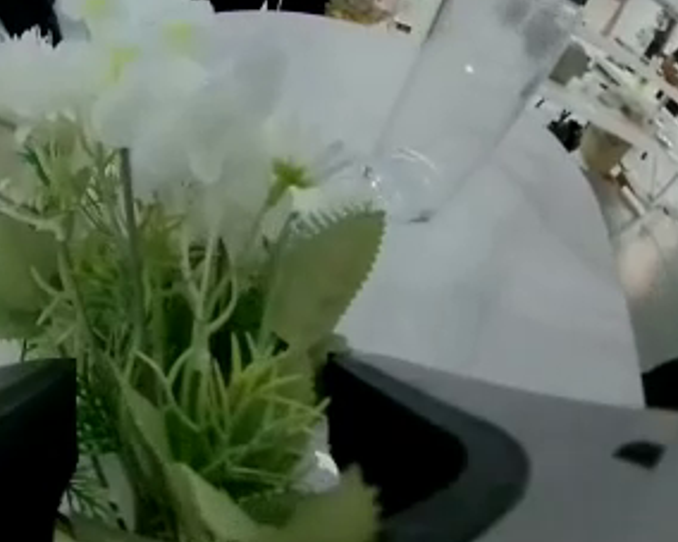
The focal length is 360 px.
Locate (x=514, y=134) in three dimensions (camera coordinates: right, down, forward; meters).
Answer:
(0.197, -0.135, 0.382)

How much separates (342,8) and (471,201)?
2.120 feet

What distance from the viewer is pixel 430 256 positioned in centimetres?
24.6

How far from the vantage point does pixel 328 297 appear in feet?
0.416

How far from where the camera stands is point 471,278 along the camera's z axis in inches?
9.90

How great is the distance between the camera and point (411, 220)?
255 millimetres

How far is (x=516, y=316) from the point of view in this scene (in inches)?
9.88

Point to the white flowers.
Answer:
[151,106]

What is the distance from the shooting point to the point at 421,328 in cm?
21.9

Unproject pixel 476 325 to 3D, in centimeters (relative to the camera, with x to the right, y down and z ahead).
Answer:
(8.4, 3.5, 23.5)

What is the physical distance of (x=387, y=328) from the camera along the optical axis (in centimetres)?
21.1

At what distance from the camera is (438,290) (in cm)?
23.6
